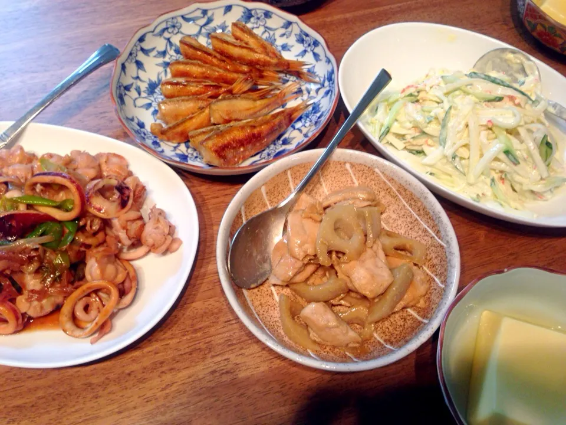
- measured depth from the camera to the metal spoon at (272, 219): 36 cm
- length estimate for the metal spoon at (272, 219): 20 cm
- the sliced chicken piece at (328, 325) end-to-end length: 4 cm
